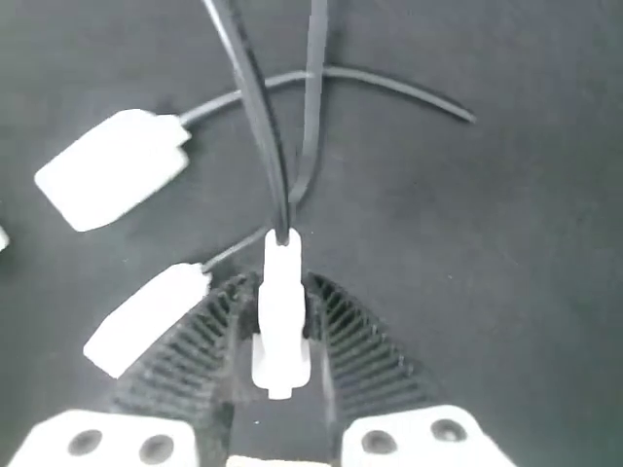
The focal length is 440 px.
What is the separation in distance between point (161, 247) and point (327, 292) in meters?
0.108

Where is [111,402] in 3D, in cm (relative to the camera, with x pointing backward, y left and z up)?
(-8.1, 3.6, -3.2)

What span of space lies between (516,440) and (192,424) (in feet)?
0.664

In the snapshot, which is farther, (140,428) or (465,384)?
(465,384)

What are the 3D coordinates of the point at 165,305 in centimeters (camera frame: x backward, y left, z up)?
(-18.3, 5.8, -3.2)

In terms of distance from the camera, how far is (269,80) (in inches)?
7.19

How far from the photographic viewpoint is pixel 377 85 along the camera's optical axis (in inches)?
7.18

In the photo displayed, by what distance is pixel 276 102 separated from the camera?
0.185 m

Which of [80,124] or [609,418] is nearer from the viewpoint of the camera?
[80,124]

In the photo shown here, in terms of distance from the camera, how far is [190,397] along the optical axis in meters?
0.083

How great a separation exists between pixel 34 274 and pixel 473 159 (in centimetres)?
20.4

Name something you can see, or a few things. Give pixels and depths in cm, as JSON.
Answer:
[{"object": "white plug", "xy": [280, 336], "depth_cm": 11.5}]

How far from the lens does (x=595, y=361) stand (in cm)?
20.9

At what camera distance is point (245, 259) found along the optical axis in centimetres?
20.1

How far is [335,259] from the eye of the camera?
0.658 ft

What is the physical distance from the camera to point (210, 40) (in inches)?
7.07

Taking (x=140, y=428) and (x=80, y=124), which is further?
(x=80, y=124)

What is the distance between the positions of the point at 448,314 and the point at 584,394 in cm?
8.0
